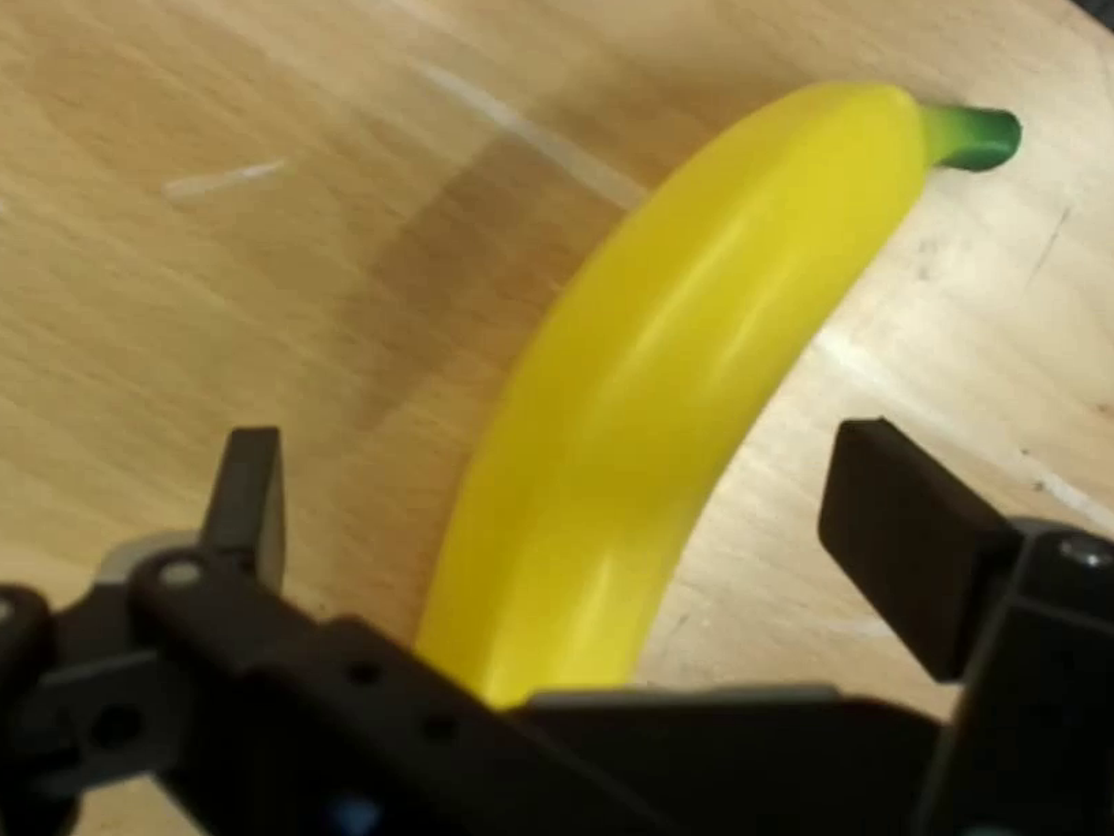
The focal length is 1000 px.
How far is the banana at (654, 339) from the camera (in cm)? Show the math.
Physical size: about 3.0 cm
Opposite edges: (573, 280), (758, 415)
Size in the image = sqrt((758 - 573)^2 + (415 - 280)^2) = 229 px
Depth = focal length * physical size / size in the image = 1000 * 3.0 / 229 = 13.1 cm
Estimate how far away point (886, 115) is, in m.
0.139
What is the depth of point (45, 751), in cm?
10.1
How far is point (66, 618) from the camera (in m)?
0.111
